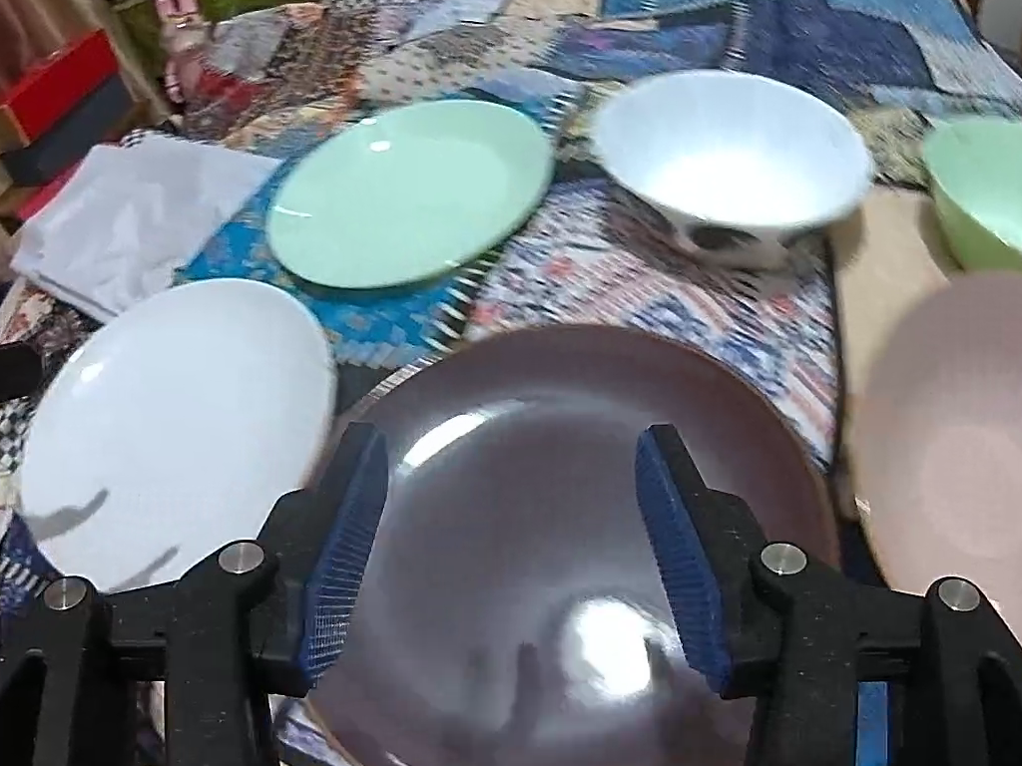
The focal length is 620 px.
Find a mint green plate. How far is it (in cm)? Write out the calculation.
Position in the image: (415, 190)
Edge pixels: (278, 259), (539, 128)
Apparent size = sqrt((539 - 278)**2 + (259 - 128)**2) = 292 px
Actual size ~ 18.2 cm
Depth = focal length * actual size / apparent size = 620 * 18.2 / 292 = 38.6 cm
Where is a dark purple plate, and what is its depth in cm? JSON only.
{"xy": [510, 680], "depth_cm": 16.8}
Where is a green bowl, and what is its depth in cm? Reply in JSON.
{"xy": [1020, 199], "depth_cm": 26.7}
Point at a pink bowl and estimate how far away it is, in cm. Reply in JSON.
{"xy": [1020, 456], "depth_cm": 17.9}
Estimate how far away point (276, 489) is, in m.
0.239
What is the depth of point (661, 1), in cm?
68.8
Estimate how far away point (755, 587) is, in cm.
7.1
